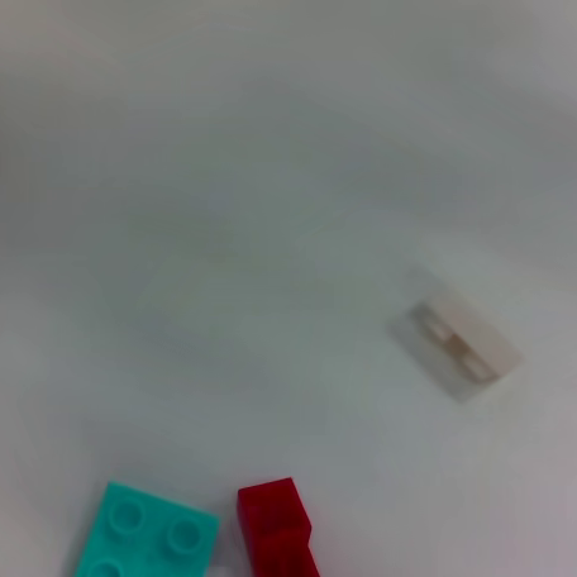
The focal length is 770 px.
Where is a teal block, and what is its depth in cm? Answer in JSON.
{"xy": [142, 549], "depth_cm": 19.8}
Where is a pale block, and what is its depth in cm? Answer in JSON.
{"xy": [456, 346], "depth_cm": 23.9}
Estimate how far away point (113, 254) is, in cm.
24.5
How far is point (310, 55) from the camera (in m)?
0.291
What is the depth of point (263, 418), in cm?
22.6
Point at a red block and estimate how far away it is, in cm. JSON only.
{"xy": [282, 544], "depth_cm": 20.1}
